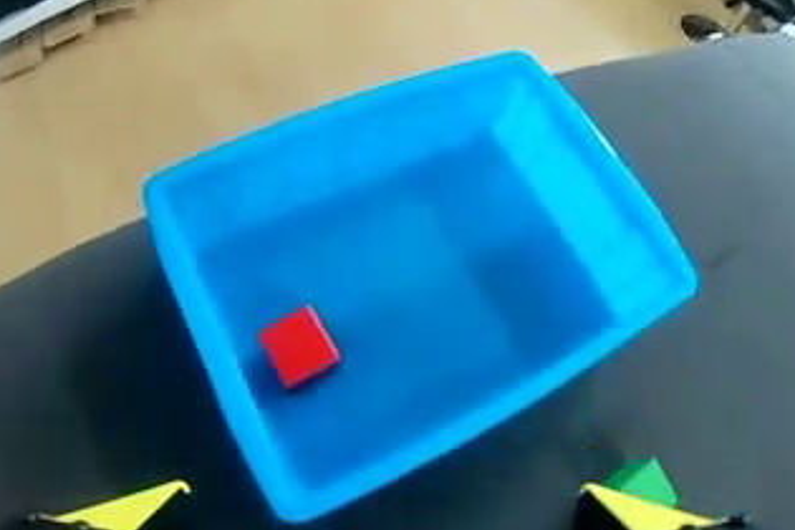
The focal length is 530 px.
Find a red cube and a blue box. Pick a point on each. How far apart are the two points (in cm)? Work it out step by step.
Red cube: pixel (301, 344), depth ≈ 24.4 cm
Blue box: pixel (612, 213), depth ≈ 26.9 cm
Gap across the image ≈ 17.6 cm
Depth gap = 26.9 - 24.4 = 2.5 cm
Straight-line distance = √(gap across the image² + depth gap²) = √(17.6² + 2.5²) = 17.8 cm
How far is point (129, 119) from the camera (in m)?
1.173
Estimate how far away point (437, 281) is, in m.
0.297
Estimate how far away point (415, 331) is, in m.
0.285
